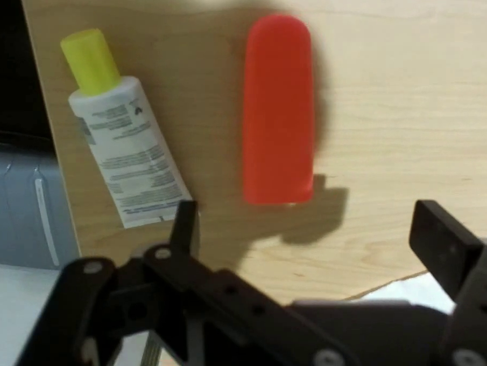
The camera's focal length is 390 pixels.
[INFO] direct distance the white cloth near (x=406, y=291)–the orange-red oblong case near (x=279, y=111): 0.180m
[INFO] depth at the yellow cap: 0.199m
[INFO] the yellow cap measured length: 0.031m
